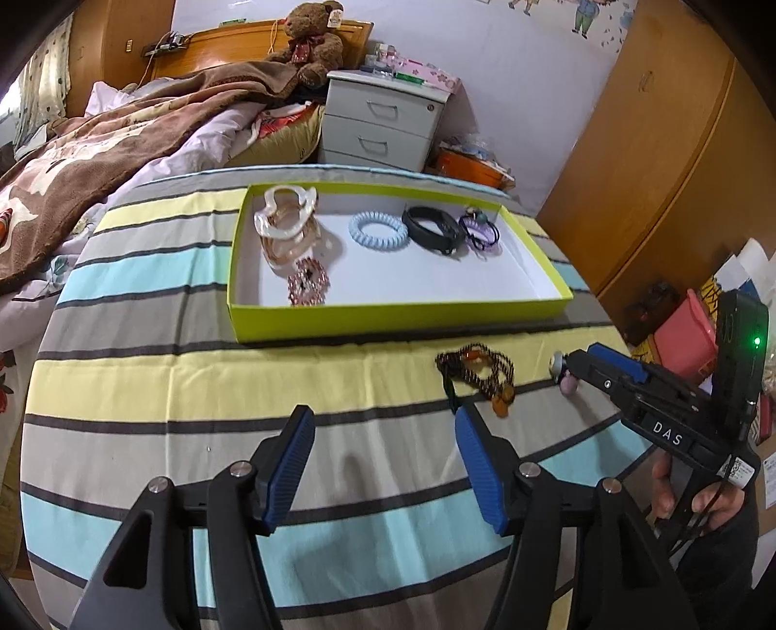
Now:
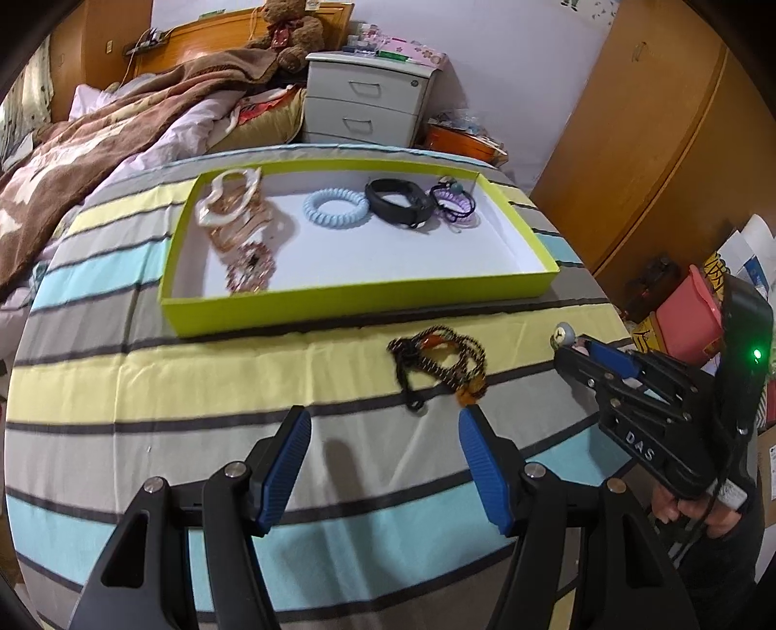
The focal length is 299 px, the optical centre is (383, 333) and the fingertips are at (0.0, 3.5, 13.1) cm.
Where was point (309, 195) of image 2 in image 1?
[353, 217]
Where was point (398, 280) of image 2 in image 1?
[439, 302]
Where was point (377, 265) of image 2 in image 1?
[419, 287]
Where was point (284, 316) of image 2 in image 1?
[341, 328]
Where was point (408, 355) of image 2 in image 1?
[453, 367]
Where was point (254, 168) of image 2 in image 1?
[305, 187]
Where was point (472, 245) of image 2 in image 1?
[496, 272]
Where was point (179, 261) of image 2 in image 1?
[238, 269]
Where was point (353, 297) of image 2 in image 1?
[402, 314]
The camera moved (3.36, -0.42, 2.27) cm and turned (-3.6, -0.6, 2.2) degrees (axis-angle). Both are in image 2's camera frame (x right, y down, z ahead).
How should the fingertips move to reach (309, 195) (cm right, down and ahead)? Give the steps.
Same point in image 1: (353, 217)
Lens distortion: too large to triangulate
Depth ≈ 22.9 cm
Right of the camera ≈ -6.3 cm
Down from the camera ≈ -11.7 cm
Offset = (right, down, depth) - fingertips = (-6.3, -11.7, 22.9) - (0.0, 3.5, 13.1) = (-6.3, -15.2, 9.8) cm
Is that point where the fingertips would close? no
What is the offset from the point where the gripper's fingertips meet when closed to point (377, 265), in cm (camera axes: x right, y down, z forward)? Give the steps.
Same point in image 1: (419, 287)
Lens distortion: small
With the camera's turn undone = (419, 287) rotated by (3.6, 0.6, -2.2) degrees = (420, 266)
Shift in x = 420 - 377 = 43 px
Pixels from centre = 420 - 383 = 37 px
Depth = (focal length * move right - pixels from centre * move ahead) / shift = (299 * 3.36 - 37 * 2.27) / 43 = (1004.64 - 83.99) / 43 = 920.65 / 43 = 21.4 cm
Right of the camera = (x - centre x) * depth / focal length = (377 - 383) * 21.4 / 299 = -0.4 cm
Down from the camera = (y - centre y) * depth / focal length = (265 - 333) * 21.4 / 299 = -4.9 cm
Offset = (right, down, depth) - fingertips = (-0.4, -4.9, 21.4) - (0.0, 3.5, 13.1) = (-0.4, -8.4, 8.3) cm
Is that point where the fingertips would close? no
